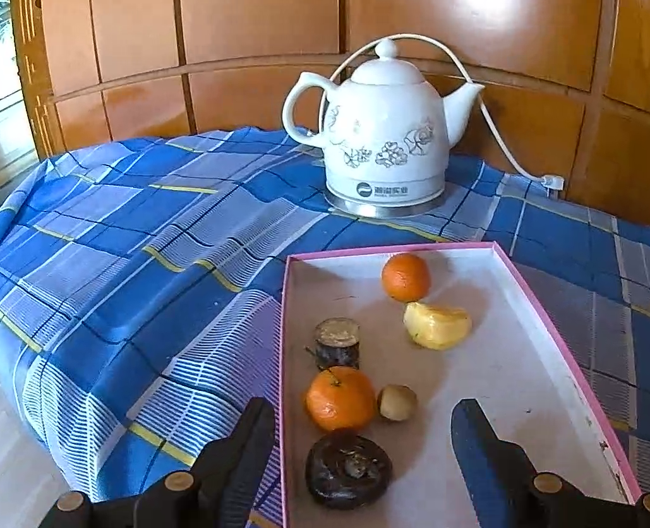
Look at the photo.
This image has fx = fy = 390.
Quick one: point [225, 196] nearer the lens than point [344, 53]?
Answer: yes
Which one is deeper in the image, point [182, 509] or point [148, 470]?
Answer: Point [148, 470].
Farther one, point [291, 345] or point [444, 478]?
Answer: Point [291, 345] is the farther one.
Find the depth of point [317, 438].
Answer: Its depth is about 213 mm.
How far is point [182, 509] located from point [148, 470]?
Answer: 181 mm
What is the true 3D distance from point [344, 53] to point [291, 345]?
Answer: Roughly 499 mm.
